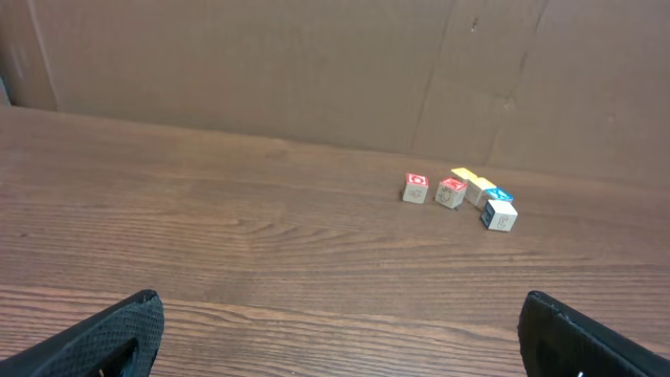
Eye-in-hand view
Between the spot at 248,39 and the spot at 198,327, the lens is nearest to the spot at 198,327.
Depth comparison of the spot at 26,241 and the spot at 283,151: the farther is the spot at 283,151.
The z-distance from the camera to the spot at 268,134 is 62.0 centimetres.
The camera is separated from the spot at 564,311 by 7.5 centimetres.
By my estimate, the spot at 17,342 is 23.8 centimetres from the camera.
The direct distance between the spot at 198,327 and the spot at 248,39 works out to 44.1 centimetres.
